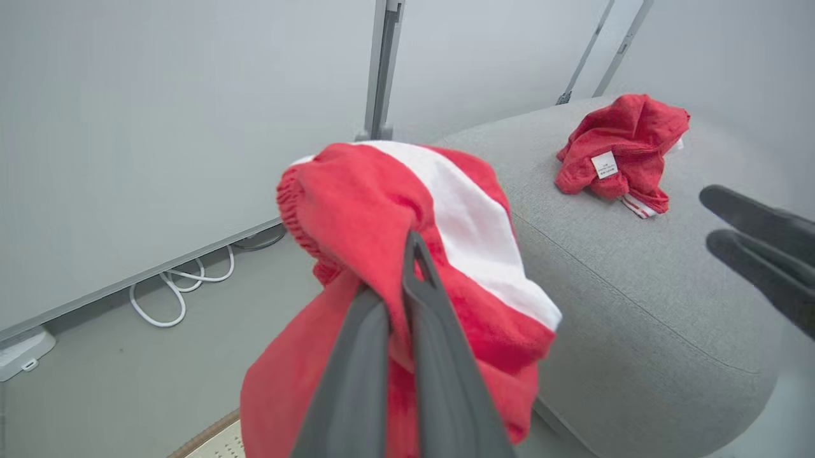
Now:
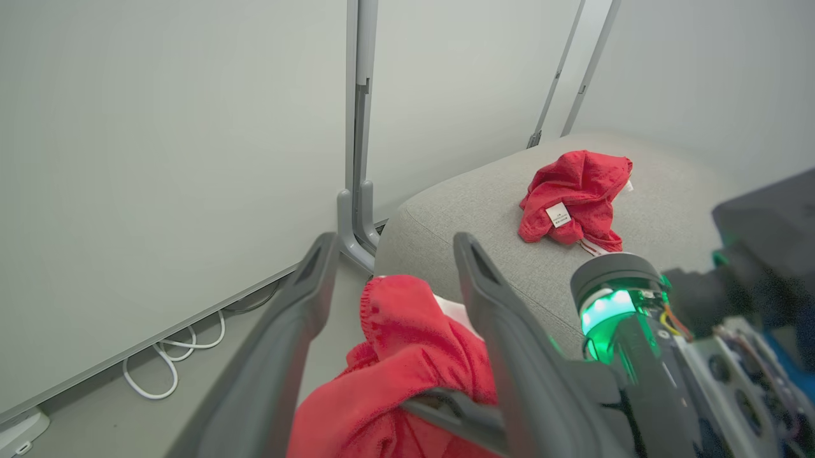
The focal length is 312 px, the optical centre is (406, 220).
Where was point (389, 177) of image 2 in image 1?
[410, 122]
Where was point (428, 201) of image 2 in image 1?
[457, 144]
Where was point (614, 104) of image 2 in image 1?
[655, 67]
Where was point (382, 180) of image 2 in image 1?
[403, 126]
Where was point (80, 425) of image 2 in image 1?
[86, 347]
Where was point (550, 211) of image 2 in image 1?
[596, 160]
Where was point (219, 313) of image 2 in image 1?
[228, 248]
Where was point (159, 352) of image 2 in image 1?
[166, 282]
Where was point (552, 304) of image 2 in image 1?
[590, 258]
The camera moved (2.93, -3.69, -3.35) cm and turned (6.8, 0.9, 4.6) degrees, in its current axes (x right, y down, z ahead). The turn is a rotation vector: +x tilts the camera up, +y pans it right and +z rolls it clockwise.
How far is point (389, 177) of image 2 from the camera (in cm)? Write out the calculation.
Same point in image 1: (410, 122)
Lens distortion: small
With the camera's turn undone = (410, 122) rotated by (-6.8, -0.9, -4.6) degrees = (399, 162)
Shift in y = 162 - 177 = -15 px
Pixels from centre = 162 - 220 = -58 px
Depth = (focal length · move down - pixels from centre · move ahead) / shift = (312 · (-3.69) - (-58) · (-3.35)) / (-15) = (-1151.28 - 194.3) / (-15) = -1345.58 / (-15) = 89.7 cm
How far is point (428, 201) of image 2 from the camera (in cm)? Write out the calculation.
Same point in image 1: (457, 144)
Lens distortion: small
With the camera's turn undone = (457, 144) rotated by (-6.8, -0.9, -4.6) degrees = (446, 179)
Shift in y = 179 - 201 = -22 px
Pixels from centre = 179 - 220 = -41 px
Depth = (focal length · move down - pixels from centre · move ahead) / shift = (312 · (-3.69) - (-41) · (-3.35)) / (-22) = (-1151.28 - 137.35) / (-22) = -1288.63 / (-22) = 58.6 cm
